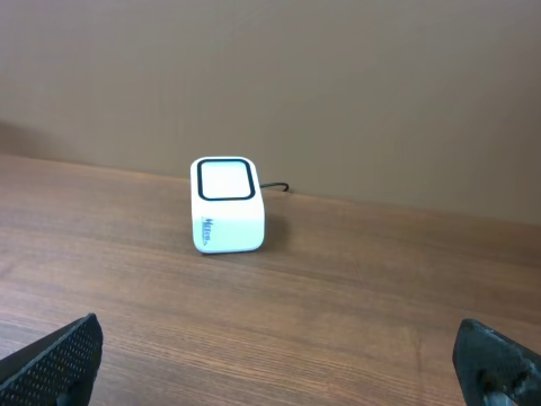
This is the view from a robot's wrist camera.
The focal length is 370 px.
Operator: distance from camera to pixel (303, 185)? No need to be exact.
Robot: ~64 centimetres
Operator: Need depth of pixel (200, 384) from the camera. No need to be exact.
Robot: ~29 centimetres
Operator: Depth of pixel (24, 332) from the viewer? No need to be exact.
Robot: ~33 centimetres
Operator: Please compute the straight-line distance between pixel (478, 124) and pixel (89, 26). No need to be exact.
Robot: ~64 centimetres
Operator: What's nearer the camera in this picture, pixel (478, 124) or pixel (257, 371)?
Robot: Pixel (257, 371)
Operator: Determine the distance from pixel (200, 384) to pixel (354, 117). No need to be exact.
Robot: ~43 centimetres
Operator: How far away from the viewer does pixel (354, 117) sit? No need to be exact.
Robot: ~57 centimetres
